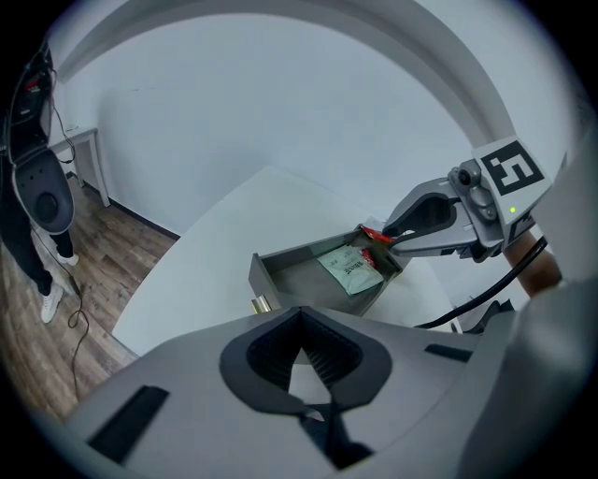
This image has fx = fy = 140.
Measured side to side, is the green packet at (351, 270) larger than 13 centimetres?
no
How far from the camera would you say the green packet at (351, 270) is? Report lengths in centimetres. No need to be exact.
23 centimetres
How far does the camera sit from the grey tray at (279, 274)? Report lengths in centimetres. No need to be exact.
19 centimetres
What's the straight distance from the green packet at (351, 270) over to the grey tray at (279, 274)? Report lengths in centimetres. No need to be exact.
12 centimetres
